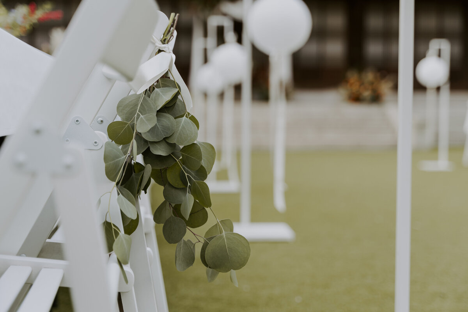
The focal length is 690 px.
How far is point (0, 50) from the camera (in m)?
1.25
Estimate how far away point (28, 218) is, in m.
0.94
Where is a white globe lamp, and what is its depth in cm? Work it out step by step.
Position in the image: (229, 61)
Edges: (224, 43), (237, 83)
Size in pixels = sqrt((237 - 224)**2 + (83 - 43)**2) = 42 px
True size ~ 23.3 cm
Distance = focal length * true size / size in pixels = 690 * 23.3 / 42 = 382.8 cm
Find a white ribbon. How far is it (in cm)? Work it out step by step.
Position in the image: (159, 70)
Edges: (151, 39), (187, 110)
Size in pixels = sqrt((187 - 151)**2 + (110 - 39)**2) = 80 px
True size ~ 11.9 cm
Distance = focal length * true size / size in pixels = 690 * 11.9 / 80 = 102.6 cm
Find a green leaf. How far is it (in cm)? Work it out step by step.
Position in the image: (227, 252)
Edges: (206, 259), (248, 245)
Size in pixels = sqrt((248 - 206)**2 + (259 - 245)**2) = 44 px
True size ~ 6.6 cm
Distance = focal length * true size / size in pixels = 690 * 6.6 / 44 = 103.5 cm
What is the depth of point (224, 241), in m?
1.01
